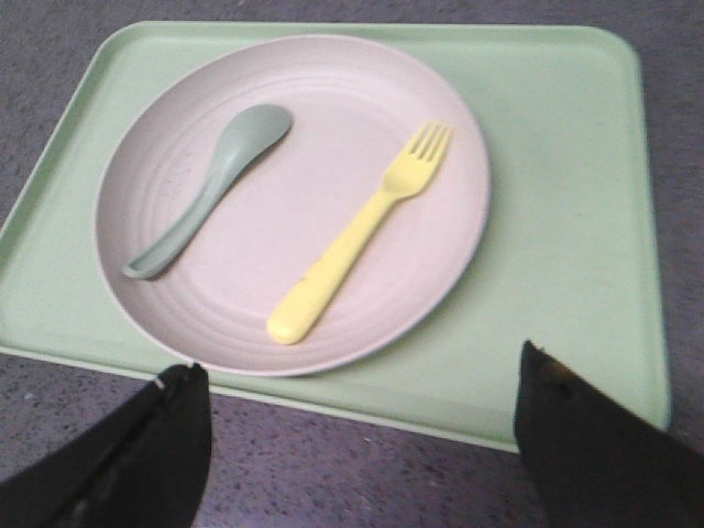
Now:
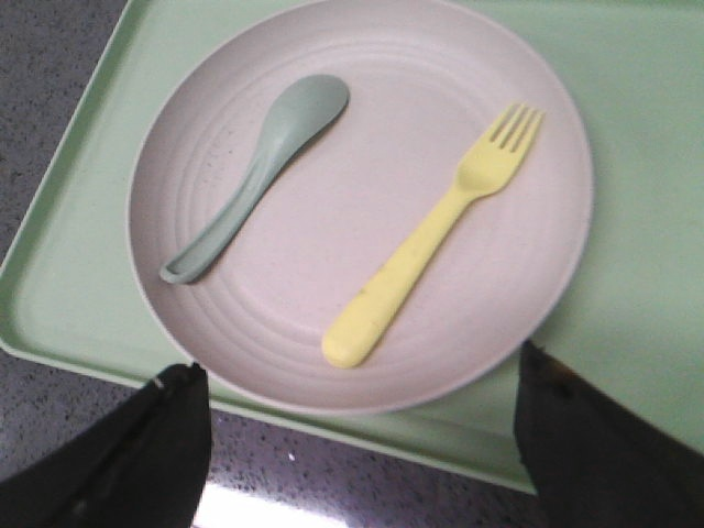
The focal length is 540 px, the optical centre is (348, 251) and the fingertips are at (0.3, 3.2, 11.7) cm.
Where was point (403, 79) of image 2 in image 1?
[337, 106]
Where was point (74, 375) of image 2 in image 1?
[43, 366]
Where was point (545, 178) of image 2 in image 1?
[454, 181]
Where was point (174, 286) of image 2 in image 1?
[136, 282]
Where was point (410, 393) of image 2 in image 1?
[340, 355]
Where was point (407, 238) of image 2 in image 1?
[340, 234]
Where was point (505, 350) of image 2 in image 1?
[417, 314]
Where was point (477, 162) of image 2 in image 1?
[399, 170]
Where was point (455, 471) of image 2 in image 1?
[386, 424]
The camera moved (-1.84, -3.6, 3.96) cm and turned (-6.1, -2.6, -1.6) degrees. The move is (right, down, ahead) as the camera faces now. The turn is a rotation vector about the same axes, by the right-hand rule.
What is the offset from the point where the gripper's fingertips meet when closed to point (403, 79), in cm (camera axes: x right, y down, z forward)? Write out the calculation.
Same point in image 1: (337, 106)
Lens distortion: small
Without the rotation = (337, 106) rotated by (6.1, 2.6, 1.6) degrees = (367, 42)
Parallax in y = 42 − 79 = -37 px
Pixels from centre = 42 − 251 = -209 px
Depth = (focal length × move down − pixels from centre × move ahead) ÷ parallax = (540 × (-3.6) − (-209) × 3.96) ÷ (-37) = (-1944 − (-827.64)) ÷ (-37) = -1116.36 ÷ (-37) = 30.2 cm
Right of the camera = (x − centre x) × depth ÷ focal length = (403 − 348) × 30.2 ÷ 540 = 3.1 cm
Down from the camera = (y − centre y) × depth ÷ focal length = (79 − 251) × 30.2 ÷ 540 = -9.6 cm
From the fingertips = (right, down, depth) − fingertips = (3.1, -9.6, 30.2) − (0.3, 3.2, 11.7) = (2.8, -12.8, 18.5) cm
Would closing now pinch that exact spot? no
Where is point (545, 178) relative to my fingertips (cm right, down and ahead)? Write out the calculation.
Same point in image 1: (454, 181)
Lens distortion: small
Without the rotation = (454, 181) rotated by (6.1, 2.6, 1.6) degrees = (485, 124)
Parallax in x = 485 − 545 = -60 px
Pixels from centre = 485 − 348 = 137 px
Depth = (focal length × move right − pixels from centre × move ahead) ÷ parallax = (540 × (-1.84) − 137 × 3.96) ÷ (-60) = (-993.6 − 542.52) ÷ (-60) = -1536.12 ÷ (-60) = 25.6 cm
Right of the camera = (x − centre x) × depth ÷ focal length = (545 − 348) × 25.6 ÷ 540 = 9.3 cm
Down from the camera = (y − centre y) × depth ÷ focal length = (178 − 251) × 25.6 ÷ 540 = -3.5 cm
From the fingertips = (right, down, depth) − fingertips = (9.3, -3.5, 25.6) − (0.3, 3.2, 11.7) = (9.0, -6.7, 13.9) cm
Would closing now pinch that exact spot? no
